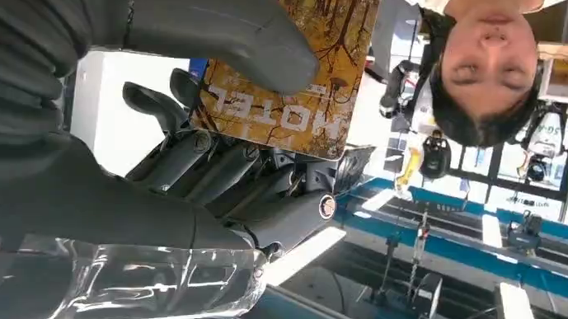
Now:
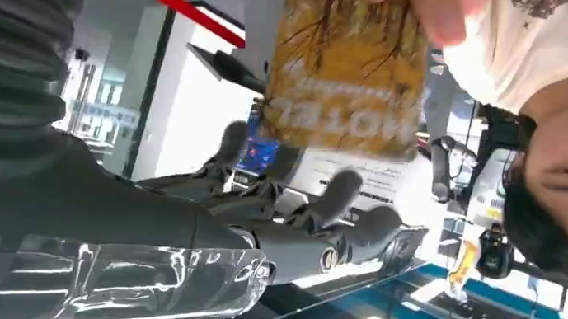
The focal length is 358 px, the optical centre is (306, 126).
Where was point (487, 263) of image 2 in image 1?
[429, 166]
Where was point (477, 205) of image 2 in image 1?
[421, 115]
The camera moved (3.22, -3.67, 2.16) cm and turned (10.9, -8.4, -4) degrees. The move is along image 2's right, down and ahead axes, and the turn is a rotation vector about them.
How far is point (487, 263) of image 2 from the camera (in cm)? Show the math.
Same point in image 1: (429, 166)
Lens distortion: small
Corrected for the turn = (429, 166) rotated by (-10.9, 8.4, 4) degrees = (493, 254)
Disparity in y = 254 - 263 = -9 px, too small to triangulate
Depth ≈ 167.3 cm
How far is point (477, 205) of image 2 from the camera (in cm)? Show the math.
Same point in image 1: (421, 115)
Lens distortion: small
Corrected for the turn = (421, 115) rotated by (-10.9, 8.4, 4) degrees = (483, 196)
Disparity in y = 196 - 205 = -9 px, too small to triangulate
Depth ≈ 165.6 cm
